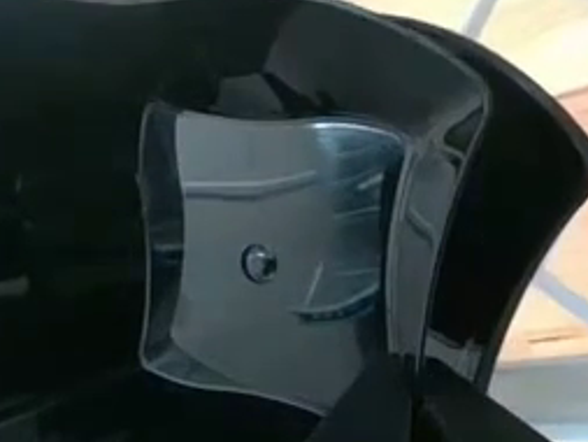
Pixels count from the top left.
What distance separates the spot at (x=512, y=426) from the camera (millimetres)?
77
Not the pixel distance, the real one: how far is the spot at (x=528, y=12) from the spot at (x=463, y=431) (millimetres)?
259
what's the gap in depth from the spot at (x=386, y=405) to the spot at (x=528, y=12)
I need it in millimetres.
217
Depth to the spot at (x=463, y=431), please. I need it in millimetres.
77
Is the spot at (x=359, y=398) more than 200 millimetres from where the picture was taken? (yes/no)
no
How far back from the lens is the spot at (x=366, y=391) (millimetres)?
88
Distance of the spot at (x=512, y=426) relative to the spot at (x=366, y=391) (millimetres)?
18
